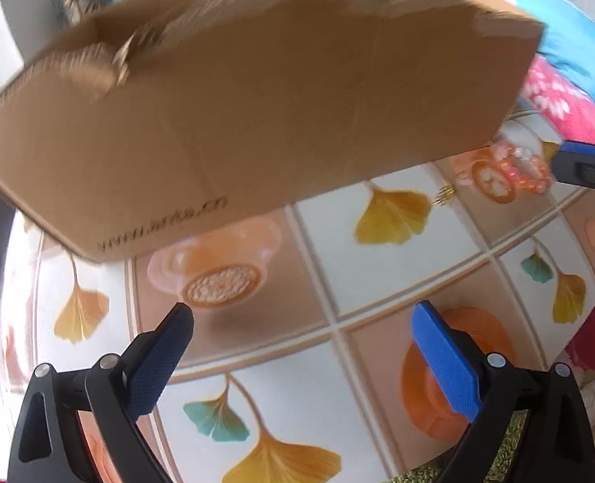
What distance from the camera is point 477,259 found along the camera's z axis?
0.13m

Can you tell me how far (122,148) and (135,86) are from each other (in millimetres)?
25

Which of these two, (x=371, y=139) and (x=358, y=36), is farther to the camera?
(x=371, y=139)

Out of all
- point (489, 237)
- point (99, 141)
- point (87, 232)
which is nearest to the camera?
point (99, 141)

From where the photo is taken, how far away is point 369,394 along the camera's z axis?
0.333ft

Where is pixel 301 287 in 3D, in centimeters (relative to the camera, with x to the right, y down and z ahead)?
(0.2, 2.1, 12.7)

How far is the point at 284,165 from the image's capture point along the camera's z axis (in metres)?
0.12

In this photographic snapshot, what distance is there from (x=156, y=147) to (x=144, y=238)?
60mm

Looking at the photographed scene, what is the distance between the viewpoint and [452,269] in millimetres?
126

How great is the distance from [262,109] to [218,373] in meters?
0.11

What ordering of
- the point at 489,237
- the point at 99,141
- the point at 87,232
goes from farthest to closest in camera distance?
1. the point at 489,237
2. the point at 87,232
3. the point at 99,141

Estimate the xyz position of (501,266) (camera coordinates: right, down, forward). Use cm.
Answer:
(11.6, 1.6, 12.4)

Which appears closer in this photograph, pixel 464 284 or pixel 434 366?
pixel 434 366

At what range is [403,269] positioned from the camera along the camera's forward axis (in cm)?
12.8

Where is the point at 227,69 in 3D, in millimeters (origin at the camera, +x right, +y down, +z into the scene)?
(-22, -53, 70)

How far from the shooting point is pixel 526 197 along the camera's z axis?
0.15 meters

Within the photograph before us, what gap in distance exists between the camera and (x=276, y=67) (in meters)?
0.07

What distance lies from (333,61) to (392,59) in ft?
0.09

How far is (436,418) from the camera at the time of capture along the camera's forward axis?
9.2cm

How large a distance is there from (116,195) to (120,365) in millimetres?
69

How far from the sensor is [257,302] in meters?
0.12

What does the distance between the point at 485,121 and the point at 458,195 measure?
0.06 meters

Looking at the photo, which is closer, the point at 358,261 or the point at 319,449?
the point at 319,449
